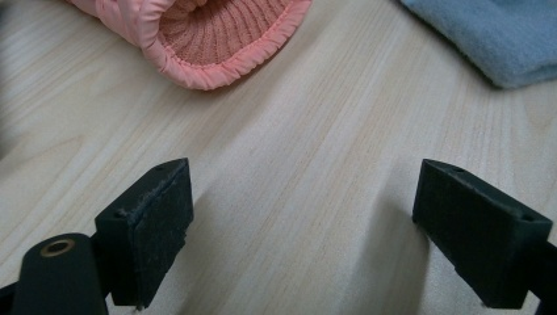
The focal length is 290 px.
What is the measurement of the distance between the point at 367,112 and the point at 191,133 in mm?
76

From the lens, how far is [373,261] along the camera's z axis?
96mm

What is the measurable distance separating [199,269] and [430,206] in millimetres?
76

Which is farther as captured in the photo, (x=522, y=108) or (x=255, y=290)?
(x=522, y=108)

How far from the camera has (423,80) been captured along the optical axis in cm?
13.4

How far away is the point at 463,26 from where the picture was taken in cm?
13.2

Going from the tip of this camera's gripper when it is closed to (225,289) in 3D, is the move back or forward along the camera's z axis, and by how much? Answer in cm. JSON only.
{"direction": "back", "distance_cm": 2.1}

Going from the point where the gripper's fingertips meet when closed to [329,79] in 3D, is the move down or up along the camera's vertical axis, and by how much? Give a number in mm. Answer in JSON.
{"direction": "up", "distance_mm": 44}

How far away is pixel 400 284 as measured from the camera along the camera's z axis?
0.09m

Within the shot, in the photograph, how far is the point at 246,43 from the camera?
125 mm

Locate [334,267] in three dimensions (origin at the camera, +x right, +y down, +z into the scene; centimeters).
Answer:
(1.9, 3.7, 9.6)

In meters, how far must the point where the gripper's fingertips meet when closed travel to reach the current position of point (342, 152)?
0.02

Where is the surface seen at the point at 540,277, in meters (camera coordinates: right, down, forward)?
(0.055, 0.025, 0.060)

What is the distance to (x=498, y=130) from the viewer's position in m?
0.12

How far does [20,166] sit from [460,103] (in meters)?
0.19

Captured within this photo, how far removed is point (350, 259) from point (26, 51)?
17.9 centimetres

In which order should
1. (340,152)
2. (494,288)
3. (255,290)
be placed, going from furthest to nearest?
1. (340,152)
2. (255,290)
3. (494,288)

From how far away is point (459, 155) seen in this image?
0.12 meters

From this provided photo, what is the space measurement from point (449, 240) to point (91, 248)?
8.7 cm

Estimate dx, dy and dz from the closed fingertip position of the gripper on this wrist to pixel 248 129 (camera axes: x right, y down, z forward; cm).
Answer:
(-2.2, -1.9, 0.7)

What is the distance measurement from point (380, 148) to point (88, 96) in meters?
0.13

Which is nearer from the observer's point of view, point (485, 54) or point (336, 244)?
point (336, 244)

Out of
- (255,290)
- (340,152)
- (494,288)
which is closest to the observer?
(494,288)

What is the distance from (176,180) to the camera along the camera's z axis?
7.7cm

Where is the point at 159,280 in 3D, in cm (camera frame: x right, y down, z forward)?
(-2.9, 3.0, 6.9)

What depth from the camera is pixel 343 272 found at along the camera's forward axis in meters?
0.10
